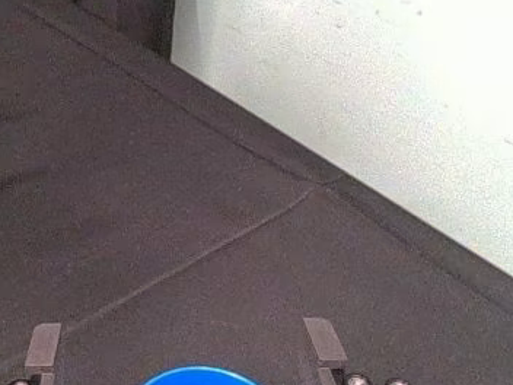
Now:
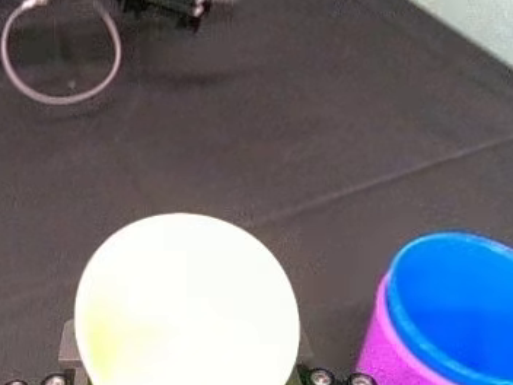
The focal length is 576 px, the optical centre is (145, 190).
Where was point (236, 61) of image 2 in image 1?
[20, 164]
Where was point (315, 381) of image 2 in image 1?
on the gripper
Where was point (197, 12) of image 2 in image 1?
out of view
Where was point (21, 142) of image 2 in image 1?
out of view
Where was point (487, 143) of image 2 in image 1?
[266, 218]
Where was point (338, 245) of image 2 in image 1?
[123, 360]
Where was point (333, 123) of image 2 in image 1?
[118, 219]
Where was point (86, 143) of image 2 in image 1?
out of view
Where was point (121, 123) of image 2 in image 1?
out of view
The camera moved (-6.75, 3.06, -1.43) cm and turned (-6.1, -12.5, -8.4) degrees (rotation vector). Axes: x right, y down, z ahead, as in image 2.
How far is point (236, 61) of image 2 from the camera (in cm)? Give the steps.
In image 1: (20, 164)
Lens distortion: small
Corrected for the turn = (20, 164) rotated by (6.1, 12.5, 8.4) degrees = (156, 95)
Disparity in x = 156 − 236 = -80 px
Pixels from centre = 156 − 145 = 11 px
Depth = (focal length × move right − pixels from centre × move ahead) / disparity = (576 × (-6.75) − 11 × (-1.43)) / (-80) = (-3888 − (-15.73)) / (-80) = -3872.27 / (-80) = 48.4 cm
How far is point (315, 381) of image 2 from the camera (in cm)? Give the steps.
In image 1: it moves with the camera, so can't triangulate
Depth by eye ≈ 15.8 cm
